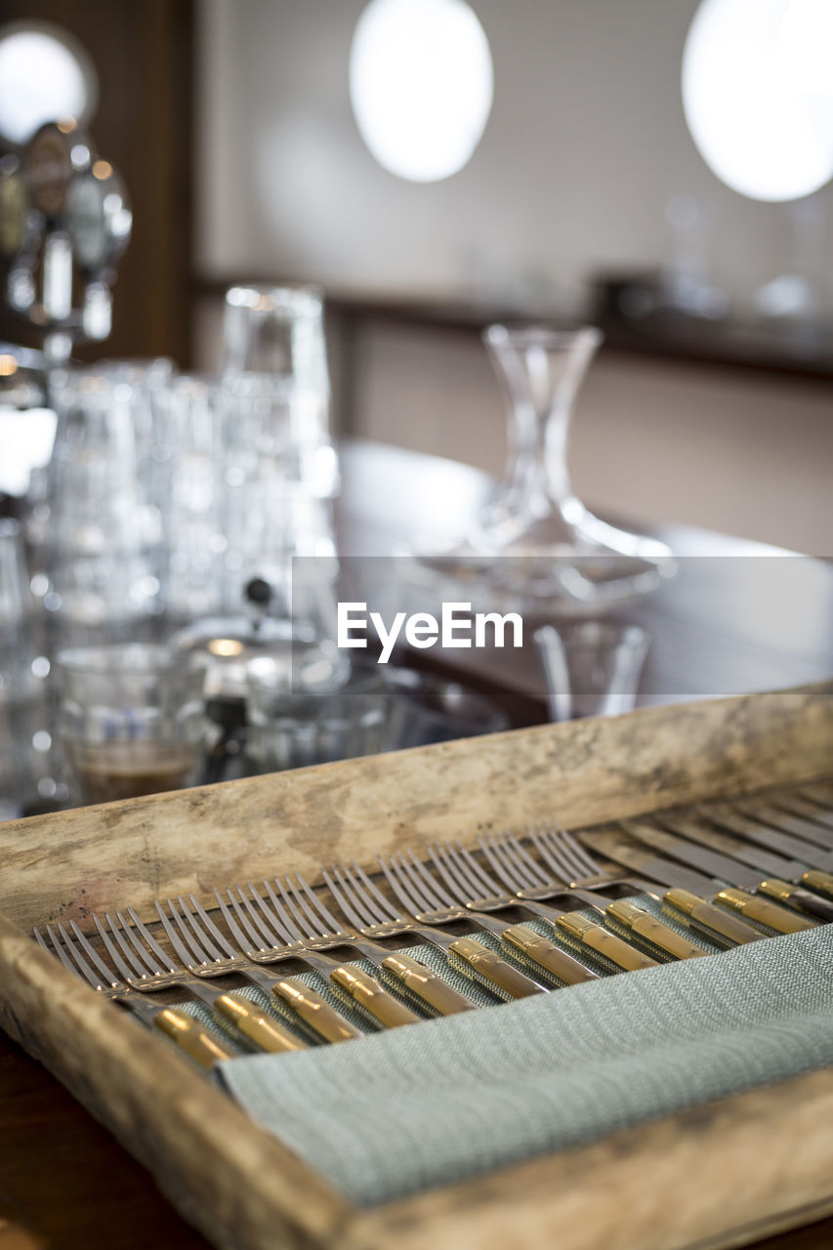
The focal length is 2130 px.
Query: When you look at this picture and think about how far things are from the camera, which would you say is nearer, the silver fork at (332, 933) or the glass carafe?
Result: silver fork
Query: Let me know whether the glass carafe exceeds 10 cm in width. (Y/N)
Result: Y
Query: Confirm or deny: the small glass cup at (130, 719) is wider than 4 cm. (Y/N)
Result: Y
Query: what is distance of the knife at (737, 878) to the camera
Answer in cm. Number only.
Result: 102.2
